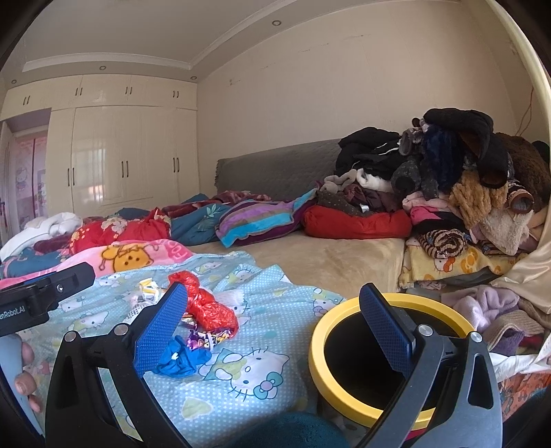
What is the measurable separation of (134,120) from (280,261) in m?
2.926

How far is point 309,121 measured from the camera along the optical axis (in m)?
1.843

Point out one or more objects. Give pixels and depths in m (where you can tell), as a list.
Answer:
- yellow-rimmed black bin (344, 385)
- red bag (206, 306): 0.330 m

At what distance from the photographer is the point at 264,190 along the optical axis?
6.509ft

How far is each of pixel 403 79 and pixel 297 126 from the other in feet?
3.774

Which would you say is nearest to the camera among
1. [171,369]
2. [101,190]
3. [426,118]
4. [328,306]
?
[171,369]

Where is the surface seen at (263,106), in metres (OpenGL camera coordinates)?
(-0.124, 1.364, -2.139)

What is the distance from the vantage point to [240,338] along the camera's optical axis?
31.2 centimetres

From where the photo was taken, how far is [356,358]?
25.7cm

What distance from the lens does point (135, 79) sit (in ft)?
6.589

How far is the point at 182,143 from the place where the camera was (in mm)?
2850

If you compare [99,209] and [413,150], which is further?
[99,209]

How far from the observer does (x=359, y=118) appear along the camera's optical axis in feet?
5.039

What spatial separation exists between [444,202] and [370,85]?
4.395ft

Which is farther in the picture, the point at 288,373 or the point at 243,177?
the point at 243,177

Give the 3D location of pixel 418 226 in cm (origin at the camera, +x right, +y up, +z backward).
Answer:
(64.3, 0.0, -78.3)

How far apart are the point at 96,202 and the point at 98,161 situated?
533 mm

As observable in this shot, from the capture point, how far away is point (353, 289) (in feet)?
1.584
